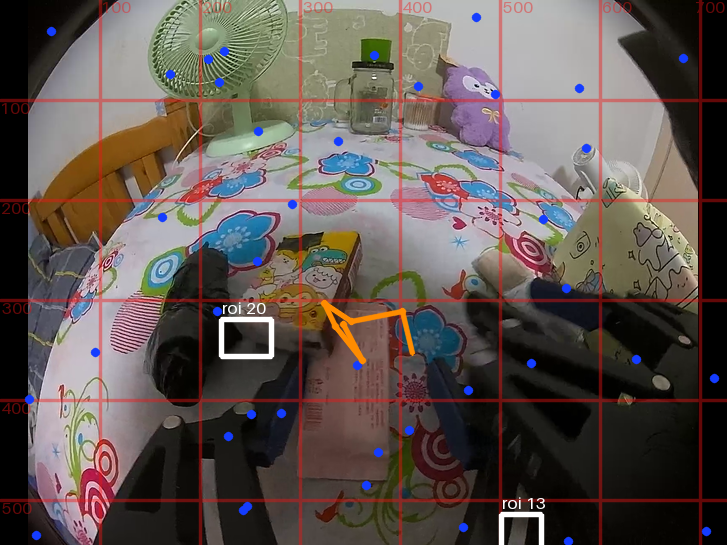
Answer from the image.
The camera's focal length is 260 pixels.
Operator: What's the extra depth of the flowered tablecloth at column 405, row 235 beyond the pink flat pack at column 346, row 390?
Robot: 9.1 cm
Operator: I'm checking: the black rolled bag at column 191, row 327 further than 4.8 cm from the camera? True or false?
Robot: True
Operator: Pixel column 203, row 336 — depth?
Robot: 9.0 cm
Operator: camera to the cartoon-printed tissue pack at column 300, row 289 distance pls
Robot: 11.7 cm
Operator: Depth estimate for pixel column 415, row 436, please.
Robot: 10.5 cm
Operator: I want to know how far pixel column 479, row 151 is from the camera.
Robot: 39.3 cm
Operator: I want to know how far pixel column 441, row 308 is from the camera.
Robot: 15.3 cm
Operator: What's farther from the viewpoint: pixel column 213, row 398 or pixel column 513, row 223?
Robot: Pixel column 513, row 223
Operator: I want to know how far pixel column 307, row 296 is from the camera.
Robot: 11.4 cm
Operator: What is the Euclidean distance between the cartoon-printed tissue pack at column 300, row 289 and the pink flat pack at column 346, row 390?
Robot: 5.0 cm
